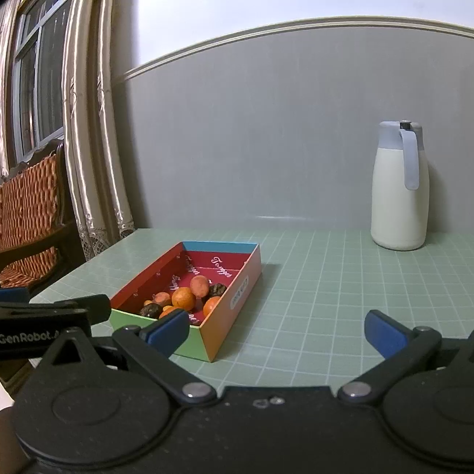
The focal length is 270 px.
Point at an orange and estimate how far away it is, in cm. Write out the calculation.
Pixel: (183, 296)
Endpoints: (172, 294), (196, 302)
Span in the image = √((196 - 172)² + (302 - 294)²) = 25 px
Physical span ≈ 3.8 cm
Depth = focal length · physical span / span in the image = 270 · 3.8 / 25 = 41.0 cm
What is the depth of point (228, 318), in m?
0.350
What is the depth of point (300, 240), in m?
0.626
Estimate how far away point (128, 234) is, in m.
0.823
